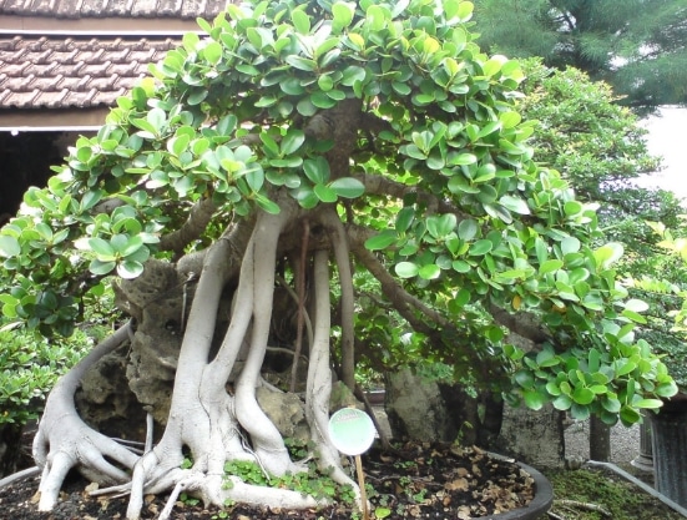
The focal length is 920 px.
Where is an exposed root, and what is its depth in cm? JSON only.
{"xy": [76, 437], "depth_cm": 160.7}
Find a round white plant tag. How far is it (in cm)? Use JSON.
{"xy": [352, 430], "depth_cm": 136.5}
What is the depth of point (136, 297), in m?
1.697
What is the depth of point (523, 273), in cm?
134.9
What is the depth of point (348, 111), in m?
1.615
